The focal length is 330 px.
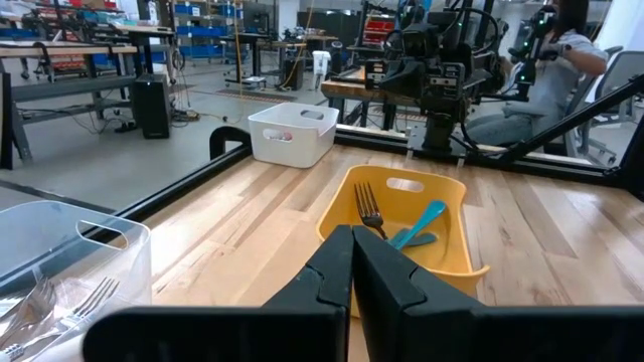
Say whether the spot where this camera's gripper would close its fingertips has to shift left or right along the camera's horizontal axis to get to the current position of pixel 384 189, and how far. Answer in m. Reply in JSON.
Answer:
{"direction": "right", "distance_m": 0.073}

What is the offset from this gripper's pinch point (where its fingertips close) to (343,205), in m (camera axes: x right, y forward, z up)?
(0.012, 0.265, -0.006)

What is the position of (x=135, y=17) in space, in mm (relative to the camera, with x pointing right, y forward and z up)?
(-2394, 4092, 2109)

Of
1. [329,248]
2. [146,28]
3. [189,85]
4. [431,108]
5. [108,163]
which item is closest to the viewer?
[329,248]

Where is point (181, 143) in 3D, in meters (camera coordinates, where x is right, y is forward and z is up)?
(-1.453, 3.316, 0.412)

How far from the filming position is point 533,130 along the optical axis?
1.81m

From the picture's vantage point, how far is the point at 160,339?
0.114 feet

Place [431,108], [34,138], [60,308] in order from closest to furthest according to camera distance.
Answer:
[60,308] < [431,108] < [34,138]

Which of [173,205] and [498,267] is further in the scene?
[173,205]

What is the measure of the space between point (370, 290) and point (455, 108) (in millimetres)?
651

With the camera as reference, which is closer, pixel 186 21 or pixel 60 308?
pixel 60 308

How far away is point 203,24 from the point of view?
5.11 meters

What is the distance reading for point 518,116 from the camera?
5.929 feet

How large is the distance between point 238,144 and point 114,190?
211.9cm

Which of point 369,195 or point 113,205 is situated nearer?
point 369,195

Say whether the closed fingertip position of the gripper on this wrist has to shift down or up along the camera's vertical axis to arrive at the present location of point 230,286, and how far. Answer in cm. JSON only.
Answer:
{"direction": "down", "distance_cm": 8.4}

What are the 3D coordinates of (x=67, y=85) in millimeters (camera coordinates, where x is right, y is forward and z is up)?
(-2404, 3025, 918)

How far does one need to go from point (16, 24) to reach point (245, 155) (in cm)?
397.6

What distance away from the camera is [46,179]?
2401mm

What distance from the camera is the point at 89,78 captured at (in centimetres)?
329.6

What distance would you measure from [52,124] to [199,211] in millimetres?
4216

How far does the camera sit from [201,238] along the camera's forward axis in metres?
0.39

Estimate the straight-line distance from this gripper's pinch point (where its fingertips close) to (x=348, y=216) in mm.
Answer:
286

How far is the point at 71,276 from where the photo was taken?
1.043 feet

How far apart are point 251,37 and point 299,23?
2.533 feet

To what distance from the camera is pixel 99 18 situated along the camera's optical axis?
3890 millimetres

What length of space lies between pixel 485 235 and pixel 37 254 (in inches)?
20.16
